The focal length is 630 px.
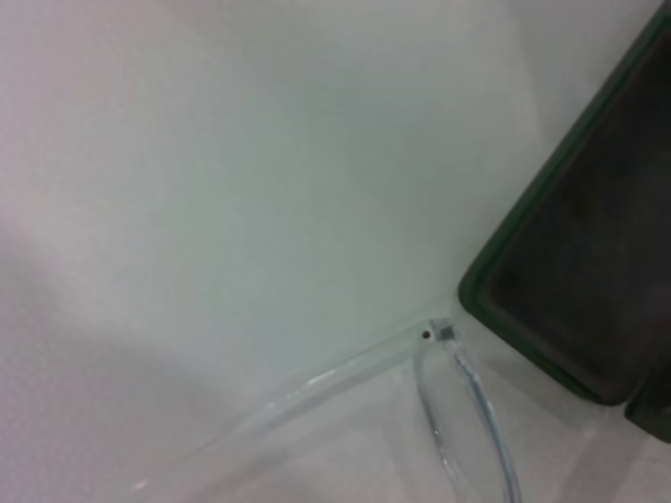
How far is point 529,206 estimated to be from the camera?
0.713 ft

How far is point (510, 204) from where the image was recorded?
22.5cm

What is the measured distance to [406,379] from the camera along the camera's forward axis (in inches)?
8.36

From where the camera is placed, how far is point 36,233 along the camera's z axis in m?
0.20

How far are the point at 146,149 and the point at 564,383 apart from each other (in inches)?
6.24

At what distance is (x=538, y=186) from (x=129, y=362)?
0.487 feet

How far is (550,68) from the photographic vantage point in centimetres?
23.5

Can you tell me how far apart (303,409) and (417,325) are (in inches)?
1.86

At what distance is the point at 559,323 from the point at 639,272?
34 mm

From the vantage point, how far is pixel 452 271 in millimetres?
219

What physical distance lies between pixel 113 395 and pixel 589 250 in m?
0.16

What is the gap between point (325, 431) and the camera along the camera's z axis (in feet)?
0.68

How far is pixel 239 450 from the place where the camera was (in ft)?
0.66

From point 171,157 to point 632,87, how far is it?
16.1 centimetres

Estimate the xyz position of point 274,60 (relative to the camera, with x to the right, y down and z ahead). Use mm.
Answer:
(-24, -67, 221)

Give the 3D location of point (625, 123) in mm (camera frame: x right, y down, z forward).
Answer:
(98, -45, 223)

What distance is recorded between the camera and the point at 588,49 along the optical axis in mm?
238

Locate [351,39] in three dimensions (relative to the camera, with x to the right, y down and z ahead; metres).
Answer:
(0.003, -0.076, 0.226)
